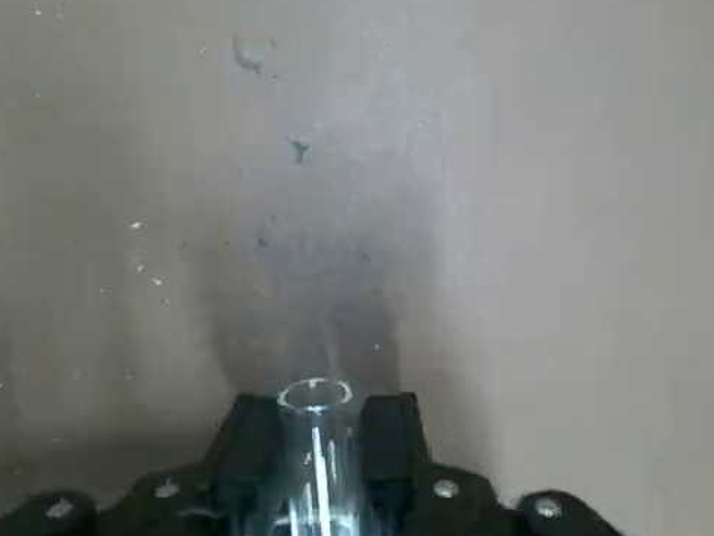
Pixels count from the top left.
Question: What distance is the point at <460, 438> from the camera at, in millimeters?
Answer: About 185 mm

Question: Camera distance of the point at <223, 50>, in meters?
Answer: About 0.183 m

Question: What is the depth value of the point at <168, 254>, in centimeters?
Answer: About 18.4 cm

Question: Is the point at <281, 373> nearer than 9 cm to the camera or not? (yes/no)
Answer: No

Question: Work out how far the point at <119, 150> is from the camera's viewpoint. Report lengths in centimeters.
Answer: About 18.4 cm

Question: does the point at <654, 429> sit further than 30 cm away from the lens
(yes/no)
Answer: No

